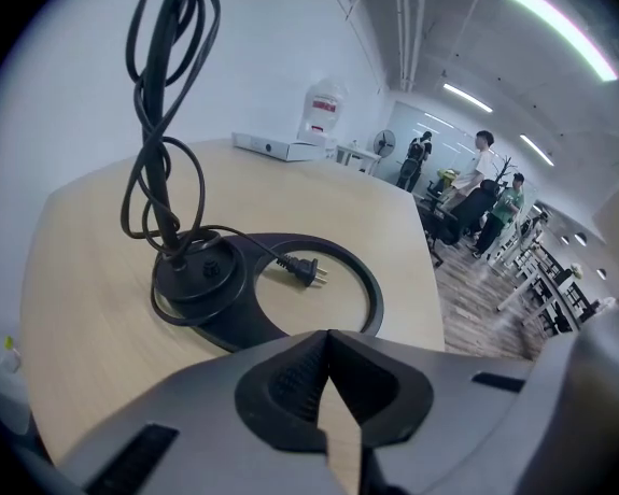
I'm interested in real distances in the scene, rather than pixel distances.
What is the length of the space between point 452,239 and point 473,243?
250.0 cm

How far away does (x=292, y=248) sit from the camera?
19.2cm

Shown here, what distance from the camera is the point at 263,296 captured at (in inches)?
5.81

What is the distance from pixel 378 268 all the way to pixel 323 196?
21.8 centimetres

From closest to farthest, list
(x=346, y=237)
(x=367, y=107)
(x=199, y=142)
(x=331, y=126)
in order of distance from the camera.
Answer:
(x=346, y=237), (x=199, y=142), (x=331, y=126), (x=367, y=107)

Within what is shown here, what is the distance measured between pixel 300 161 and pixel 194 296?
23.67 inches

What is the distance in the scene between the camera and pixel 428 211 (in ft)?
4.72

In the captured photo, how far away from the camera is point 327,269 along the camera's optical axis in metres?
0.19

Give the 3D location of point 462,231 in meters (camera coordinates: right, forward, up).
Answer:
(1.491, 1.200, 0.156)

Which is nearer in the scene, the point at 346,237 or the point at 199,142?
the point at 346,237

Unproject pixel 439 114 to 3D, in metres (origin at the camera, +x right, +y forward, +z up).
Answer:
(3.180, 2.615, 3.374)

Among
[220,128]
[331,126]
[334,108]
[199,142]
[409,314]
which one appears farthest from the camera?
[331,126]

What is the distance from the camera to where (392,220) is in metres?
0.35

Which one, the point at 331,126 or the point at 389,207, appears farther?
the point at 331,126

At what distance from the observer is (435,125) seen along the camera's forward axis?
112.23 inches

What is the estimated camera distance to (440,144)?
3.04 metres

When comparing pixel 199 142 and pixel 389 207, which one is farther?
pixel 199 142

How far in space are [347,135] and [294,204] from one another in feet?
8.24

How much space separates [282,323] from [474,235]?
473.8 centimetres

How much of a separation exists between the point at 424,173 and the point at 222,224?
5203 millimetres

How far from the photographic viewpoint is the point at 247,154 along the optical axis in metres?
0.54

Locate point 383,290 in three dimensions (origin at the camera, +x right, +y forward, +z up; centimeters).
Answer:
(9.0, 18.1, -5.2)

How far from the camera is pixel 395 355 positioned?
0.06 m
